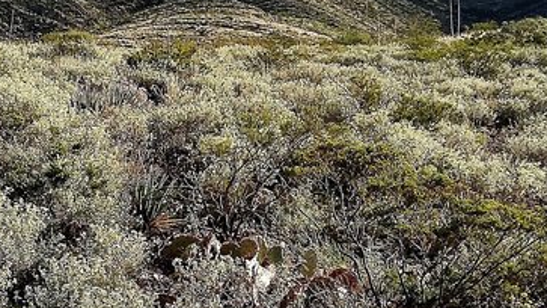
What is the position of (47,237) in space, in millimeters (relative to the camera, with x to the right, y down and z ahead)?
(-1829, 676, 5701)

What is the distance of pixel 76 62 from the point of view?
13729mm

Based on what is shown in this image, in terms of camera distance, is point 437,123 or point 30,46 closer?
point 437,123

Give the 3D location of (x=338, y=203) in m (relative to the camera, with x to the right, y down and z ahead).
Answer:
(0.60, 0.46, 6.89)

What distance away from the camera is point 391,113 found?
11363 mm

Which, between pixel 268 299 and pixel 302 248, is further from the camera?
pixel 302 248

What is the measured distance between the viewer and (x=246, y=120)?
8.80 metres

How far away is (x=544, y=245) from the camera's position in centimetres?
542

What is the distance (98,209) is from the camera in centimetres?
600

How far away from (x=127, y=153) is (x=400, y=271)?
13.2ft

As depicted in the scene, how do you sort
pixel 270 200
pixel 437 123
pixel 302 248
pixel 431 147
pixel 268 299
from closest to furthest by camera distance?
pixel 268 299 → pixel 302 248 → pixel 270 200 → pixel 431 147 → pixel 437 123

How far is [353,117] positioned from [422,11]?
66759 mm

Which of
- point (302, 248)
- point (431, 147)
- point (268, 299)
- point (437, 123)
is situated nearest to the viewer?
point (268, 299)

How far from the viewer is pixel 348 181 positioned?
6402 millimetres

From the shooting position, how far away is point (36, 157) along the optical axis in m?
6.80

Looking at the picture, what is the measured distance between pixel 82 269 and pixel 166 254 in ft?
3.67

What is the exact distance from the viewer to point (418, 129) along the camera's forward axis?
10.6m

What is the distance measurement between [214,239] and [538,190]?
4203 millimetres

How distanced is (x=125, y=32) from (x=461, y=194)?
3944 centimetres

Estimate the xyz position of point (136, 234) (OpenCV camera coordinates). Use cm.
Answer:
(-106, 62, 549)

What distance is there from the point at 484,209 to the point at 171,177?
3688 millimetres

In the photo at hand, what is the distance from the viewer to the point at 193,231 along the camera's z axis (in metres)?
6.32

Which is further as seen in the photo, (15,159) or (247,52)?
(247,52)
